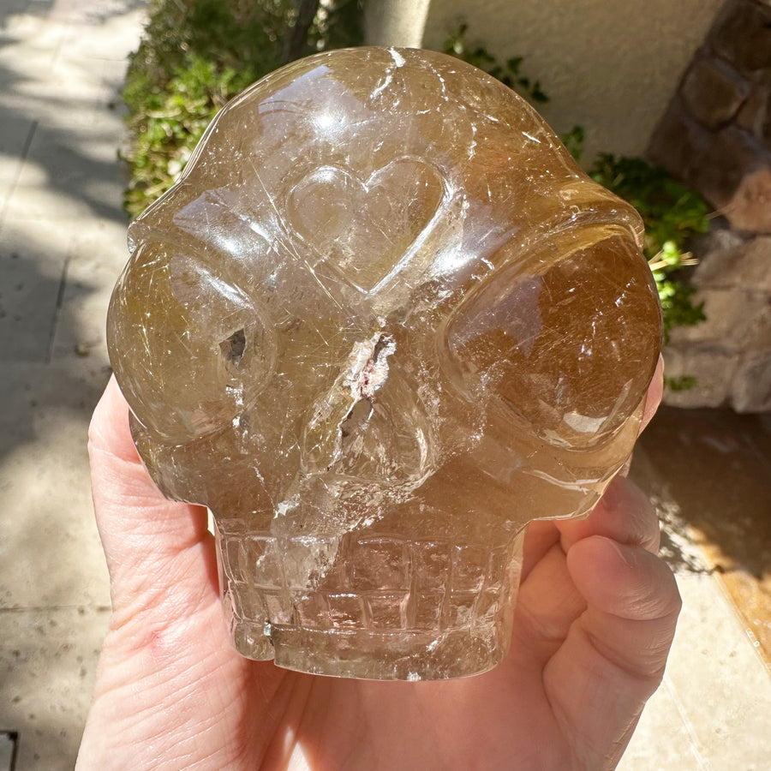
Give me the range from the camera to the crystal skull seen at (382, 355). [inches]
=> The crystal skull seen at (382, 355) is at a depth of 8.2 in.
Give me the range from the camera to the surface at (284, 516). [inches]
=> The surface at (284, 516) is at a depth of 8.5 in.
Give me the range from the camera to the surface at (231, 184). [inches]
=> The surface at (231, 184) is at a depth of 8.4 in.
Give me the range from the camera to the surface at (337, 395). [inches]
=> The surface at (337, 395) is at a depth of 8.2 in.
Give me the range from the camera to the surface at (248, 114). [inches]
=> The surface at (248, 114) is at a depth of 8.5 in.
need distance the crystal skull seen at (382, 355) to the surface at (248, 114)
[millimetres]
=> A string stretched from the crystal skull seen at (382, 355) to the surface at (248, 114) would measure 47 mm.
